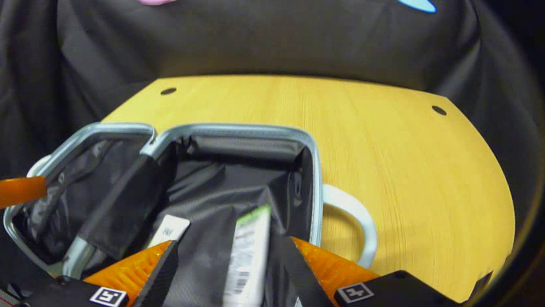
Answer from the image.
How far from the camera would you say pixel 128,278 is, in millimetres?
The image puts pixel 128,278 at a depth of 68 millimeters.
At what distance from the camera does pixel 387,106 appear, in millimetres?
Pixel 387,106 has a depth from the camera of 511 millimeters.
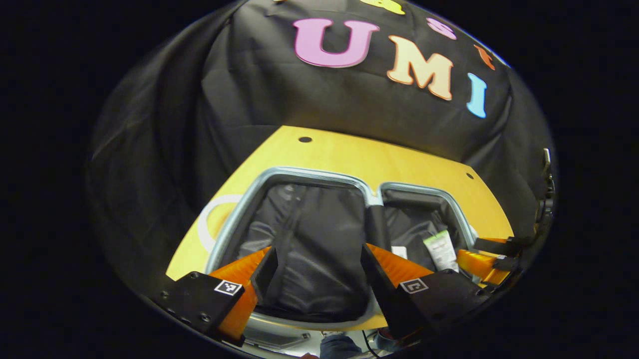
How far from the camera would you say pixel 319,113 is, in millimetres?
The image puts pixel 319,113 at a depth of 622 millimeters.
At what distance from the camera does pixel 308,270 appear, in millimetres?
Pixel 308,270 has a depth from the camera of 178 millimeters.
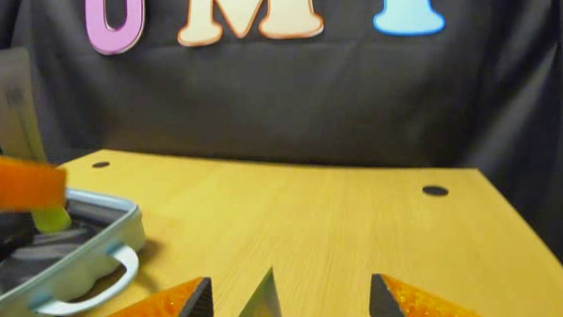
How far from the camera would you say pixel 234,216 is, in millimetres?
The image puts pixel 234,216 at a depth of 529 millimeters.
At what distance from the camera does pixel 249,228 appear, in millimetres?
Pixel 249,228 has a depth from the camera of 493 millimeters.
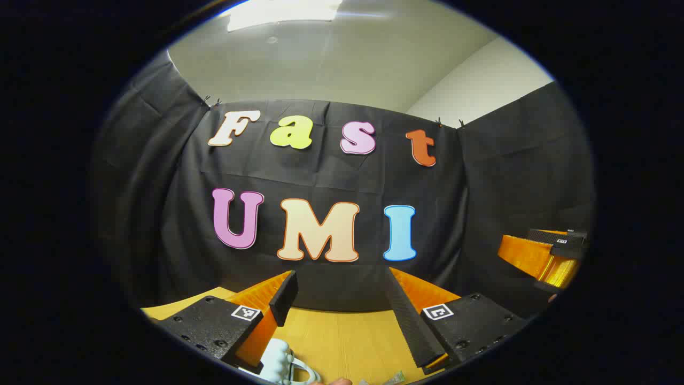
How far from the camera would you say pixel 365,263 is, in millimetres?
The image puts pixel 365,263 at a depth of 669 millimeters.
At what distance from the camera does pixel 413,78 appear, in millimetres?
Pixel 413,78 has a depth from the camera of 1407 millimeters.
